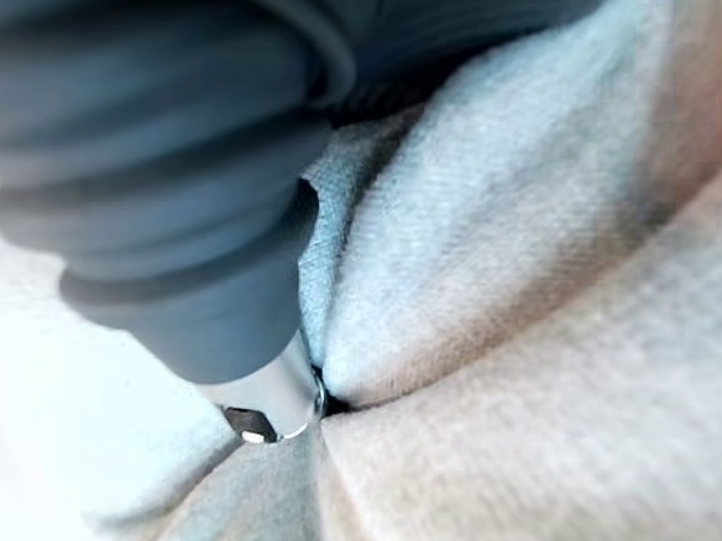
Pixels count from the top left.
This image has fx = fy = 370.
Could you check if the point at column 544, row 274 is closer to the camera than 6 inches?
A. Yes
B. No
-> A.
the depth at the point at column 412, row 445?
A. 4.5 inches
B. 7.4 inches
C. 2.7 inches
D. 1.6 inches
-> C.
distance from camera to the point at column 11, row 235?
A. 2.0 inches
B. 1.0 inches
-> A.
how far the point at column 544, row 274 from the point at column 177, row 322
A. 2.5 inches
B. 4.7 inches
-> A.
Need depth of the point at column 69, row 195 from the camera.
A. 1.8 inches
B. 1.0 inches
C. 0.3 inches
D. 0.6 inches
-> A.
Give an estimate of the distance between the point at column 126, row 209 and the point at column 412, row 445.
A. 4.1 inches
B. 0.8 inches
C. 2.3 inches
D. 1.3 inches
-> C.
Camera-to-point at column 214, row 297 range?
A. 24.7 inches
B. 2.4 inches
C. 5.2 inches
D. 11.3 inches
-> B.
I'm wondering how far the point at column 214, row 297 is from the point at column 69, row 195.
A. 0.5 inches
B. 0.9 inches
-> B.
